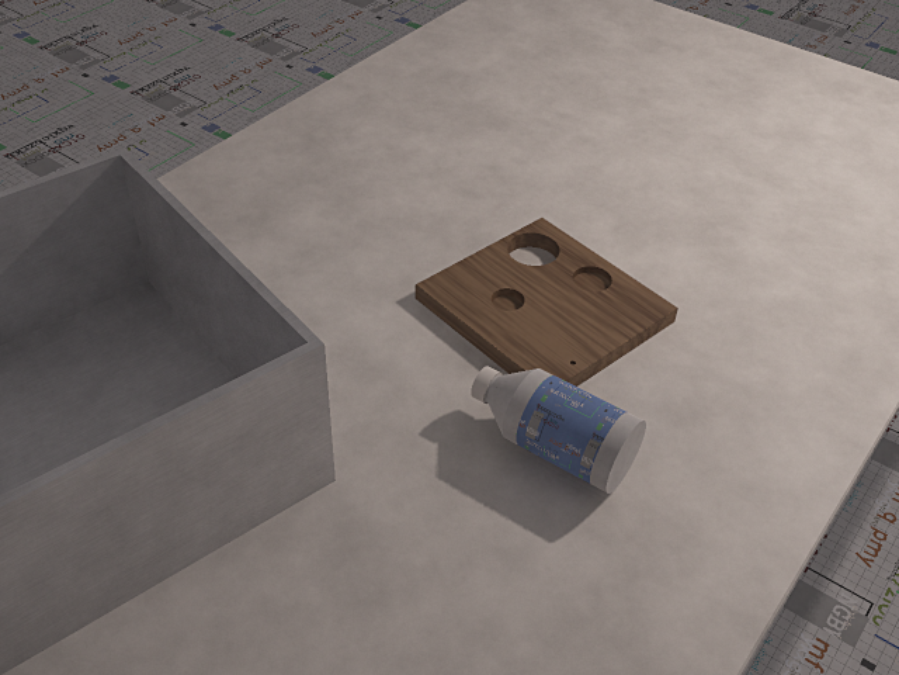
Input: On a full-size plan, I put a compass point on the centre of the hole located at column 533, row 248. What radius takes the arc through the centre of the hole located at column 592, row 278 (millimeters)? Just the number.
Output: 72
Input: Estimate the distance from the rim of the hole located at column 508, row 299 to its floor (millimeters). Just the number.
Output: 9
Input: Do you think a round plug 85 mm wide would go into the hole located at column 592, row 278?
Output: Nope
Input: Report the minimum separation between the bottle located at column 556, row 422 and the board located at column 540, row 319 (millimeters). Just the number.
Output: 9
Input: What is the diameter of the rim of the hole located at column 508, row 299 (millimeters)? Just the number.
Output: 33
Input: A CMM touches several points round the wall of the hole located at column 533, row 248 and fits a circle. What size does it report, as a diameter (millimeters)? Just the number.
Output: 54
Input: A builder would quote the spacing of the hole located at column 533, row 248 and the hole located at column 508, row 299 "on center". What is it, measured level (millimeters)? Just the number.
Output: 84
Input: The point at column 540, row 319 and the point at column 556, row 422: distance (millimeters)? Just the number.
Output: 169
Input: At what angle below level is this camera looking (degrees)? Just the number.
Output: 43
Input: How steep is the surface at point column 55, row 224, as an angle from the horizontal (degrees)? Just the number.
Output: 90
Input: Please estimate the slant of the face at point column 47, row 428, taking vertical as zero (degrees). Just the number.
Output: 90
